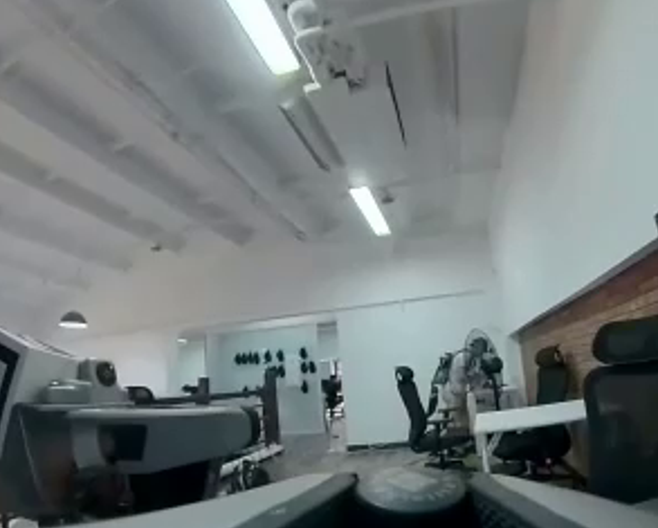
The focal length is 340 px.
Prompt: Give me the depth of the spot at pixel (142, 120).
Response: ~3.306 m

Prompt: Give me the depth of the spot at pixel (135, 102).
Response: ~2.765 m

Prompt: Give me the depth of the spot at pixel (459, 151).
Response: ~3.240 m

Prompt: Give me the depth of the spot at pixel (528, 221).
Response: ~2.571 m

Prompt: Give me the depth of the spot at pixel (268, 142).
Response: ~3.722 m

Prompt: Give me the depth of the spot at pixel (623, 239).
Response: ~1.096 m

